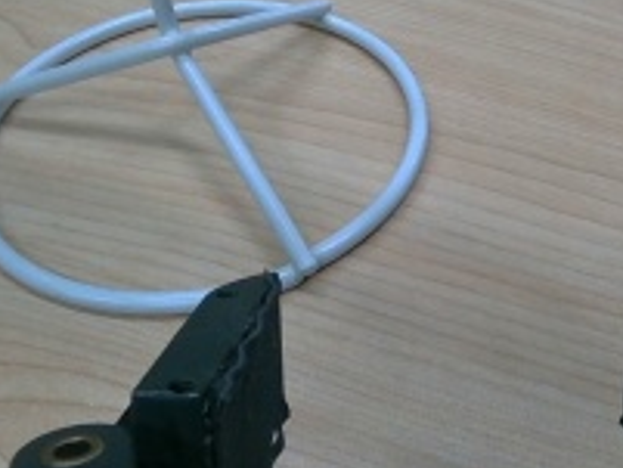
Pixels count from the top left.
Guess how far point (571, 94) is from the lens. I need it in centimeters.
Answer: 21.1 cm
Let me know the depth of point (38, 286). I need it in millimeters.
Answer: 175 mm
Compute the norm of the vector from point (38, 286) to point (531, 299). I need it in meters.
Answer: 0.121 m
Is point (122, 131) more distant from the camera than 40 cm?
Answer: No
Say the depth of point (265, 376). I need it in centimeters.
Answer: 9.0 cm
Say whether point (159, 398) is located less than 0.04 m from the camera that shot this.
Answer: No
